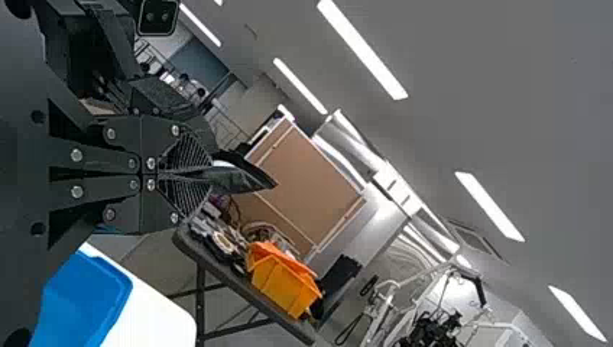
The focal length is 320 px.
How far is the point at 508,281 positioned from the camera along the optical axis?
206.14 inches

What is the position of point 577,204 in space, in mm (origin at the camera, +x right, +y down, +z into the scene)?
(2262, 277, 2645)

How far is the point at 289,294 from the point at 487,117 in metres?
2.168

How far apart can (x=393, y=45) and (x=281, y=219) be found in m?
2.057

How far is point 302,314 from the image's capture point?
4.822 ft

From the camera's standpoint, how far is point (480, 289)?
2.780m

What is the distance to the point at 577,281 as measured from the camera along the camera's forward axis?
3.694 meters

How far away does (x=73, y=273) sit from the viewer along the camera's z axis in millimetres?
486

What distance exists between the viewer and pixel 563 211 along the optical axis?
9.399ft

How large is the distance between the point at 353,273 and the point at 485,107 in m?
3.145

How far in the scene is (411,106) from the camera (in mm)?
3134

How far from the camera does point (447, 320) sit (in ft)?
8.797

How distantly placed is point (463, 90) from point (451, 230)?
10.216ft

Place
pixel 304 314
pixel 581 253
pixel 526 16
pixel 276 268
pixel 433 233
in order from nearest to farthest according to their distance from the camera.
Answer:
pixel 276 268 → pixel 304 314 → pixel 526 16 → pixel 581 253 → pixel 433 233

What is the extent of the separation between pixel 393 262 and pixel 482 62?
11.543ft

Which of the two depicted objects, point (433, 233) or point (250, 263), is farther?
point (433, 233)

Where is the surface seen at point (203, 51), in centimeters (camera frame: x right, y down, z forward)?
(-195.0, -217.7, 563.0)

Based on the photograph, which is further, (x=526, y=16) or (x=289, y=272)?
(x=526, y=16)

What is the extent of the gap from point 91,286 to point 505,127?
9.278 ft

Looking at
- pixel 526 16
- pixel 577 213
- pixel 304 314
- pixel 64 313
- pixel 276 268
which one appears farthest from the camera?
pixel 577 213

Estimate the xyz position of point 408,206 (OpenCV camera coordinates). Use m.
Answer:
(1.456, 0.511, 4.713)

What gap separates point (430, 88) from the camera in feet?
9.029

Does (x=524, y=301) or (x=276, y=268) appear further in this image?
(x=524, y=301)
